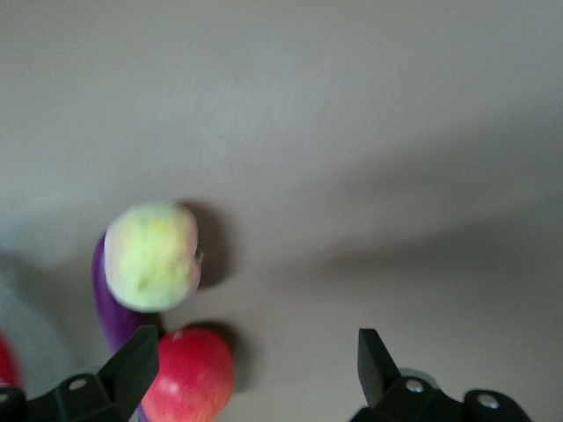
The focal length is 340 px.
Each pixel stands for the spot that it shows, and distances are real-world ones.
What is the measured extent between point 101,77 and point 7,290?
251 millimetres

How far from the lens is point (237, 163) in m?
0.279

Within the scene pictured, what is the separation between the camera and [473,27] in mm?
226

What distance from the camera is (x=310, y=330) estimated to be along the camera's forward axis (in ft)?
0.975

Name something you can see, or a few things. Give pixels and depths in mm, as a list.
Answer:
- eggplant [109, 309]: 282 mm
- apple [190, 374]: 255 mm

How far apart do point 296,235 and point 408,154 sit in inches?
4.19

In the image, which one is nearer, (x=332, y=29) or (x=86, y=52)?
(x=332, y=29)

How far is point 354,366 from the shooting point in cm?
29.6

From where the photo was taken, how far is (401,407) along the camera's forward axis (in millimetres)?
96

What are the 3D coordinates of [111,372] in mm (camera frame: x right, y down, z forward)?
(-58, 54, 114)

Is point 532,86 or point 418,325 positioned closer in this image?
point 532,86

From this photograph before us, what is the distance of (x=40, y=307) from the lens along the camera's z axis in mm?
352

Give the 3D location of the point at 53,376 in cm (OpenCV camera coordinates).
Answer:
(-25.3, 18.0, 37.0)

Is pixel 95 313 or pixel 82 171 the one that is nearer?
pixel 82 171

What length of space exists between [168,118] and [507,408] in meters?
0.279

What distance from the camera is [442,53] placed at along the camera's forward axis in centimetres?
23.2

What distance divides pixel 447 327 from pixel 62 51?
39.4cm

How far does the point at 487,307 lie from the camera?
0.262 m
